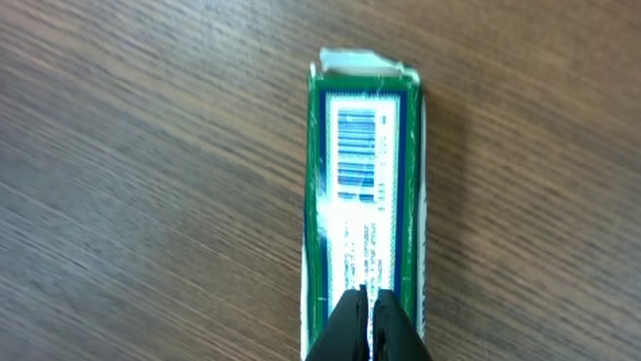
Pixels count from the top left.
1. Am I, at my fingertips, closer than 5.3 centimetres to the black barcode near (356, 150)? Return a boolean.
True
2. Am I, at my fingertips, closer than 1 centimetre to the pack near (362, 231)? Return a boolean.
False
